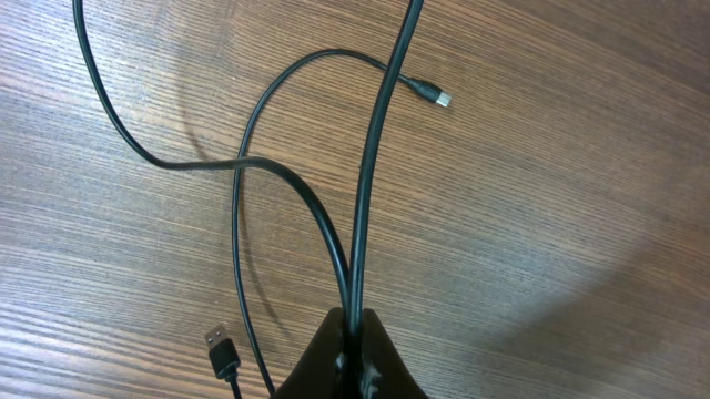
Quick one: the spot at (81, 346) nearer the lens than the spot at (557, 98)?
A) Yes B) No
A) Yes
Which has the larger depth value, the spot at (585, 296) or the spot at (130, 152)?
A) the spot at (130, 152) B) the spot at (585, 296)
B) the spot at (585, 296)
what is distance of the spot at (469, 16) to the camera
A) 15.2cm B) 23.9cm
B) 23.9cm
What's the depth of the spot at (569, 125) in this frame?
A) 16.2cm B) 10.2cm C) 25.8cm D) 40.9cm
C) 25.8cm
